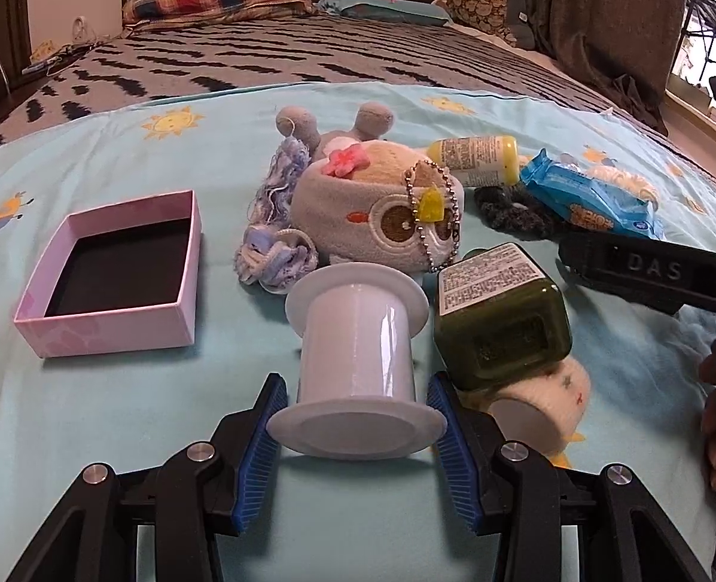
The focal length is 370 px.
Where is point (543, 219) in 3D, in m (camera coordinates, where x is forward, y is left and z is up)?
(0.201, -0.113, 0.044)

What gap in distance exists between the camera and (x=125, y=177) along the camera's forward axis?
0.705 ft

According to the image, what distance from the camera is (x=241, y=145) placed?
0.255 m

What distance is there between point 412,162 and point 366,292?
0.063 meters

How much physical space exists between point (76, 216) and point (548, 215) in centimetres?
26.8

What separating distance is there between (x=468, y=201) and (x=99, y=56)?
1065 millimetres

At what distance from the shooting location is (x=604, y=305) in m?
0.166

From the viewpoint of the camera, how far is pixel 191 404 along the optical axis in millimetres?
114

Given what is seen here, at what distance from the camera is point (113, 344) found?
115mm

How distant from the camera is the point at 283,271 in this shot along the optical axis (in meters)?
0.135

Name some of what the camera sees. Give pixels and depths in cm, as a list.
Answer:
- white plastic spool (358, 347): 9.2 cm
- light-blue sheet (59, 431): 9.5 cm
- plush toy (370, 204): 13.3 cm
- green bottle (502, 311): 9.6 cm
- bandage roll (544, 407): 9.5 cm
- open pink box (113, 276): 14.0 cm

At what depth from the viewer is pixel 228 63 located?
19.45 inches

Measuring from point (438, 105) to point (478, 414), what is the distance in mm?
354

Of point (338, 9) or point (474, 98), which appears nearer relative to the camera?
point (474, 98)

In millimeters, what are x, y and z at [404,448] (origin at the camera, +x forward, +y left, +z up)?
(93, -12, -43)

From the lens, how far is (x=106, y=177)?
215mm

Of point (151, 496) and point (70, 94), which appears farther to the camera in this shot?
point (70, 94)

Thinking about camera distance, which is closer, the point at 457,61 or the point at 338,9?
the point at 457,61
